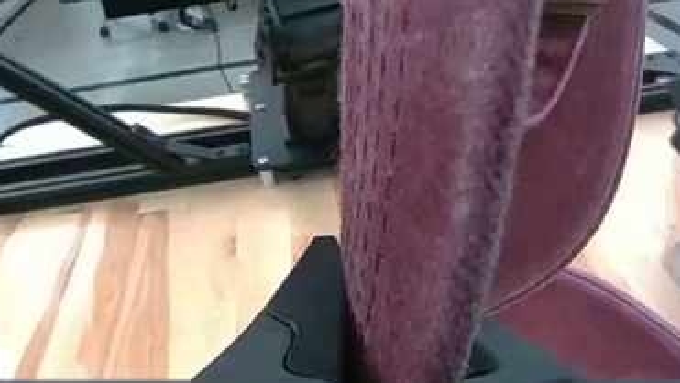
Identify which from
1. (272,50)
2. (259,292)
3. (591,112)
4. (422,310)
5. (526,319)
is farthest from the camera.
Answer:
(272,50)

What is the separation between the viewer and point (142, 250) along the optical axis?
48.0cm

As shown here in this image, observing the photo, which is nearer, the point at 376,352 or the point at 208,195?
the point at 376,352

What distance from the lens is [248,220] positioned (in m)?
0.500

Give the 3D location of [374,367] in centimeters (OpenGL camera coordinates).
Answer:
(0.4, -2.1, -7.5)

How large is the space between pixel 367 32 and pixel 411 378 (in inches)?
1.59

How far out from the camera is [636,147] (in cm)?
53.5

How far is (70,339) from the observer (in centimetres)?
40.7

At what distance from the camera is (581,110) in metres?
0.102

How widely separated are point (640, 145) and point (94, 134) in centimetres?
47.7

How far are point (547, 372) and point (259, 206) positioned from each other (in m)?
0.462

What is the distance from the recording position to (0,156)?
598 mm

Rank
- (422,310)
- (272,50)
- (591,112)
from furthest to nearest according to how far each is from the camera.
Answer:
(272,50) → (591,112) → (422,310)

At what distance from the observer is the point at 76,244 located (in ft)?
1.611

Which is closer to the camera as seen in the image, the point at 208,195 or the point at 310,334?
the point at 310,334

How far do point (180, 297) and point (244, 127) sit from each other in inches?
8.53

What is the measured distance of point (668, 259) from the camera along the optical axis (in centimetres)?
41.9

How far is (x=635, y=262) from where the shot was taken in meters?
0.425

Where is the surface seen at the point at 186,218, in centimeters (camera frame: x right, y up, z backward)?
(-13.3, -2.3, -50.7)

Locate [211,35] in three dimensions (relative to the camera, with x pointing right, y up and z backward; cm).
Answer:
(-71.8, 86.9, -323.3)

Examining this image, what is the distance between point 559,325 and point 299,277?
272 millimetres

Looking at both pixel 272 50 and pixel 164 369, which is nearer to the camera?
pixel 164 369

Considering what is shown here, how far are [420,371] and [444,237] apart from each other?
0.054ft
